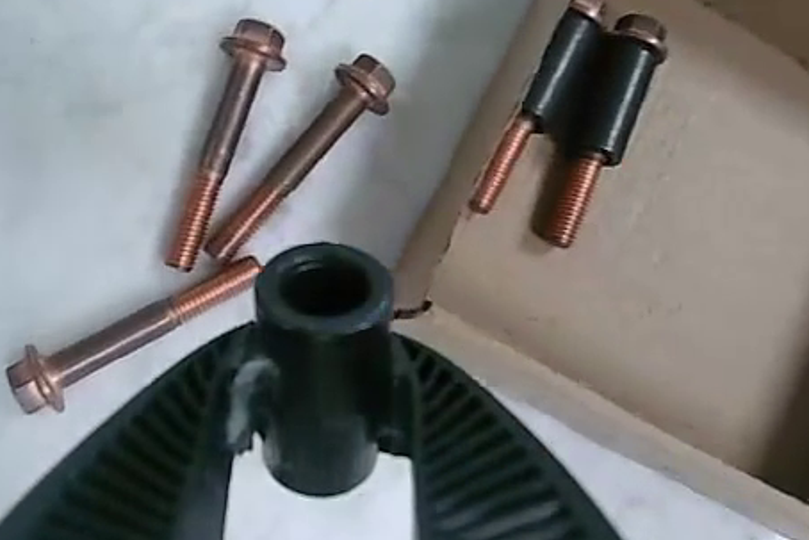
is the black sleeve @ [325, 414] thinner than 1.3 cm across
no

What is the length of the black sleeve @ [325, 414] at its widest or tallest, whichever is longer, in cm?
about 4.1 cm

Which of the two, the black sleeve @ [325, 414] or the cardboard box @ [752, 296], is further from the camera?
the cardboard box

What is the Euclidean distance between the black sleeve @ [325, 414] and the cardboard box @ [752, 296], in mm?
about 203 mm

